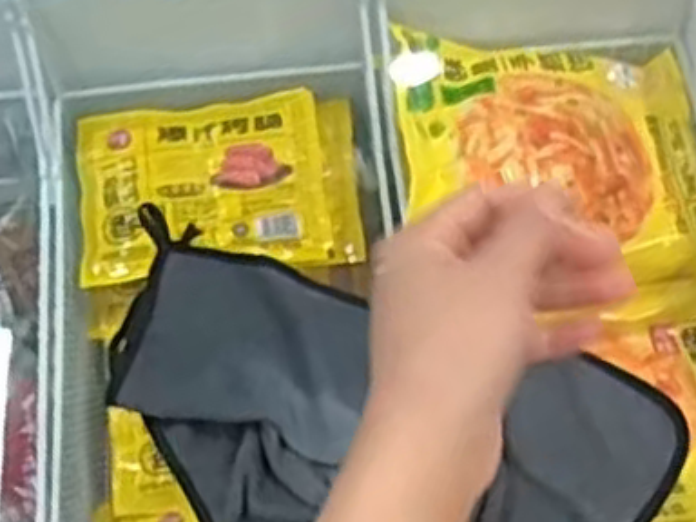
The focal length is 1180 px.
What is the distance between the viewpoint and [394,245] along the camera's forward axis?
44.1cm

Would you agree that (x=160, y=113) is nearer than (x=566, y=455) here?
No

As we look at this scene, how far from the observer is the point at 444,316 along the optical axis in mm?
405

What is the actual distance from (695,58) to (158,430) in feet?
1.89

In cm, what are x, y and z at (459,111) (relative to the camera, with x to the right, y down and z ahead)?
(9.1, -12.2, 97.0)

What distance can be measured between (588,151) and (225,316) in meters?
0.39

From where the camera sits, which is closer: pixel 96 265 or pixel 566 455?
pixel 566 455

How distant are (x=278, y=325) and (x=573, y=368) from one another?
178 mm

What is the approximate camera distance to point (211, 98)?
1.06 m

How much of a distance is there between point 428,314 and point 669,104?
0.65 metres

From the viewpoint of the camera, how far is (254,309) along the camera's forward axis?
0.71 meters

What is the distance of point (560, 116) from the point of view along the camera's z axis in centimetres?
96.9

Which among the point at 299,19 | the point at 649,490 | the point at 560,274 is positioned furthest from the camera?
the point at 299,19

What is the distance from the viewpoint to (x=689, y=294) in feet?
3.12

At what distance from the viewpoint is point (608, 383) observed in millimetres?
685

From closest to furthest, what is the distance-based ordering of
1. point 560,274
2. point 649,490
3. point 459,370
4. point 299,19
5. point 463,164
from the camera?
point 459,370
point 560,274
point 649,490
point 463,164
point 299,19

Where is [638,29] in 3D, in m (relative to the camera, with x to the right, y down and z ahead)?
(0.259, -0.206, 1.052)

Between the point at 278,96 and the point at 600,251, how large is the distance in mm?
595

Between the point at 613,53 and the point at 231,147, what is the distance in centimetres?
34.2

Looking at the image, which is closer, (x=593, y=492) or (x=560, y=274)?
(x=560, y=274)

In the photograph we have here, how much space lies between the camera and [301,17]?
1.07 meters

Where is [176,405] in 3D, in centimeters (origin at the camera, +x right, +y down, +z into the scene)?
(-9.8, 8.2, 67.8)

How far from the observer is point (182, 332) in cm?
68.7
